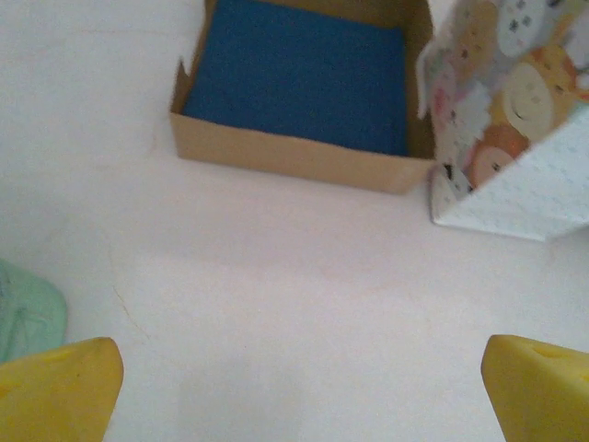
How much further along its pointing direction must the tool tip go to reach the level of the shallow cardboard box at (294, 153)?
206 mm

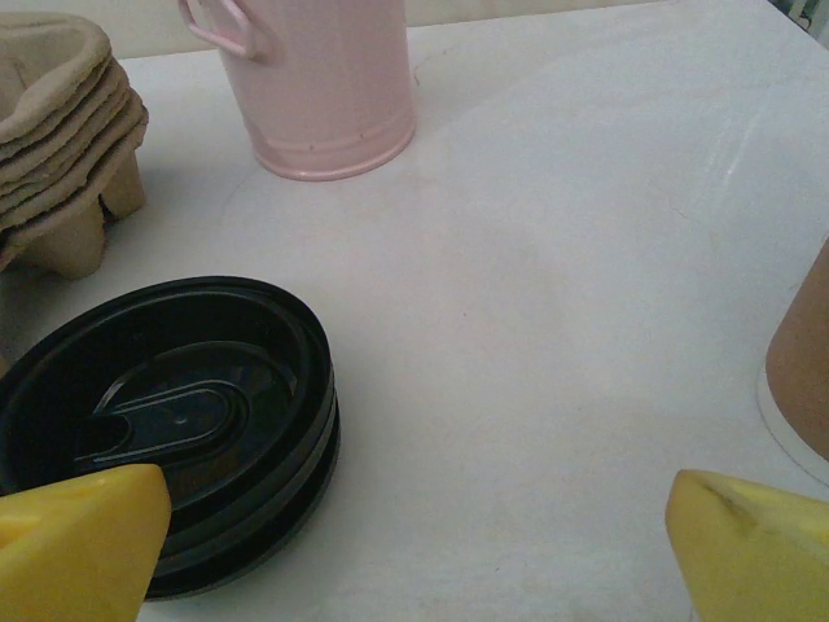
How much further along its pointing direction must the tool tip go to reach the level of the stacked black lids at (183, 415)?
48 mm

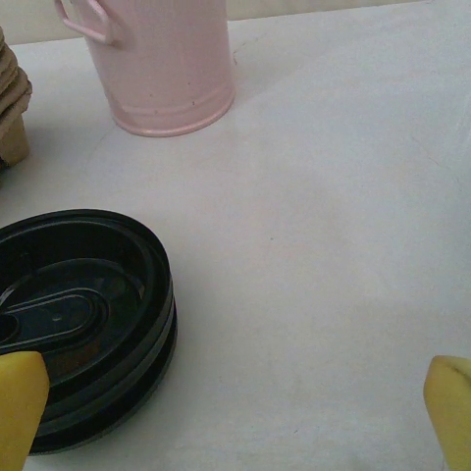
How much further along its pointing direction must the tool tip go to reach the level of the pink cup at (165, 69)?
173 mm

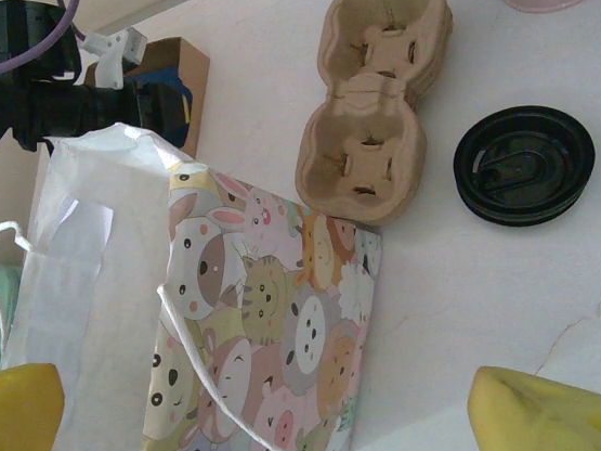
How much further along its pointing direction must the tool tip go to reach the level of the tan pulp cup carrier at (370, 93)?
304 mm

